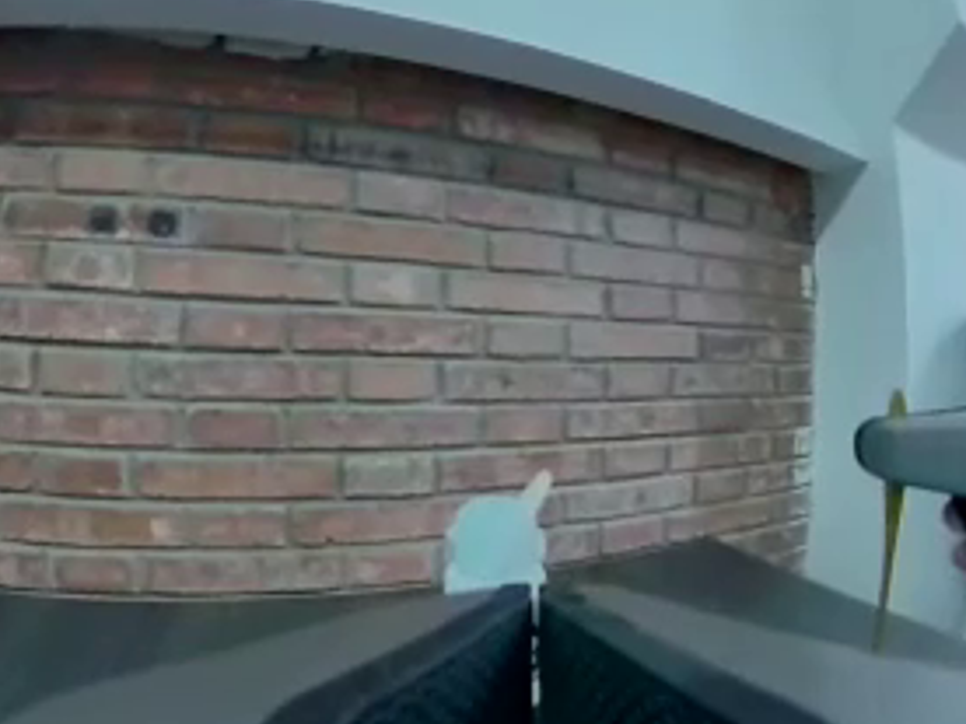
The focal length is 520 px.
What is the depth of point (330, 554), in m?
0.581
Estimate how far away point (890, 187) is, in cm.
79.9
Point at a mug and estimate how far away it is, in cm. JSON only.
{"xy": [491, 547], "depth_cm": 39.5}
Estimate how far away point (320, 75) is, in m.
0.598
